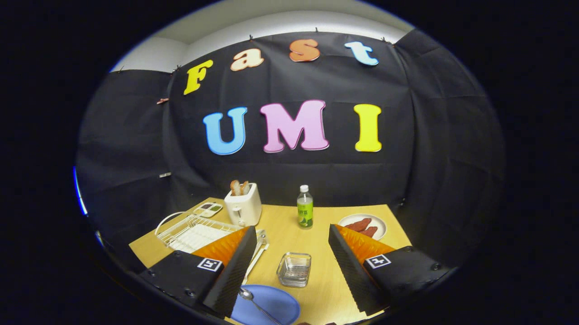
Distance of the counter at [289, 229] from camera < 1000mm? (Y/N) Y
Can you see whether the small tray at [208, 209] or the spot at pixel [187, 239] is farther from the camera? the small tray at [208, 209]
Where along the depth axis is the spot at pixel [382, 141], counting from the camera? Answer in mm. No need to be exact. 711mm
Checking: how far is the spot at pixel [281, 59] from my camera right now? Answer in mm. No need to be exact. 654mm
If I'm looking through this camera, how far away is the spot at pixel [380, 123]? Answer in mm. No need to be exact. 687mm
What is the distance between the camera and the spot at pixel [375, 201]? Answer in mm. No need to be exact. 790mm
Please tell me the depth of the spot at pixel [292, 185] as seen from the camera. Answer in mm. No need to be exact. 821mm
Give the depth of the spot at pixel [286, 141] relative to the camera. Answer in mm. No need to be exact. 768mm
